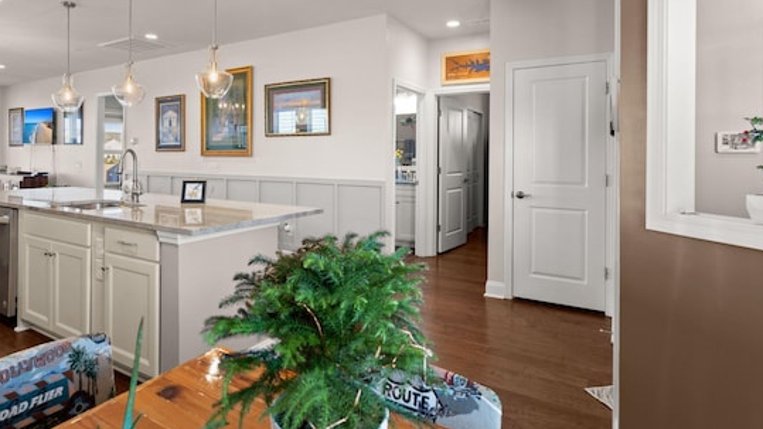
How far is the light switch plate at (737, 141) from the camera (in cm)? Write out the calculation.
Opposite edges: (714, 144), (759, 143)
True size ≈ 25.6 cm
Size in the image = sqrt((759 - 714)^2 + (144 - 143)^2) = 45 px
Focal length ≈ 450 px
Depth = focal length * true size / size in the image = 450 * 25.6 / 45 = 256.0 cm
